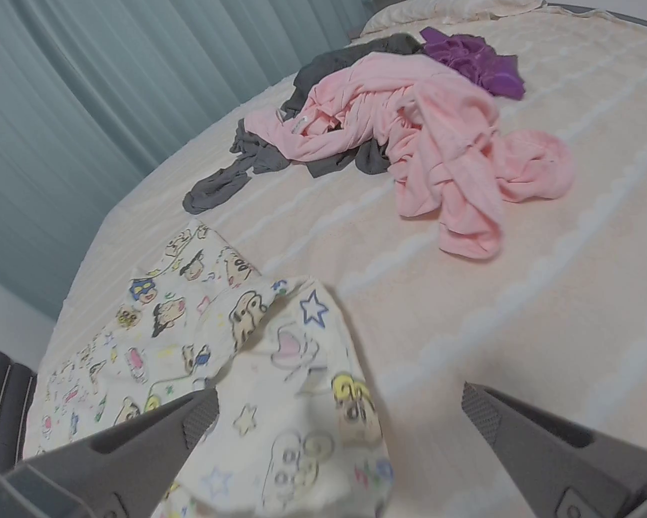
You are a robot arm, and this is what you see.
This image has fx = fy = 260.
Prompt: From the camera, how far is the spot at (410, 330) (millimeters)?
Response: about 149 millimetres

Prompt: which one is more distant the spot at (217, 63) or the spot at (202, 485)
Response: the spot at (217, 63)

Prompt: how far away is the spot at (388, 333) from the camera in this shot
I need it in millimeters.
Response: about 155 millimetres

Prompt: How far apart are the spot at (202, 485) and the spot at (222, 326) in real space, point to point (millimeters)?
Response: about 122 millimetres

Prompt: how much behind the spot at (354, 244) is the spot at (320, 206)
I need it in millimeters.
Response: about 55 millimetres

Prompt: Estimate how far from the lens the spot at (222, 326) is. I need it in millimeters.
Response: about 196 millimetres

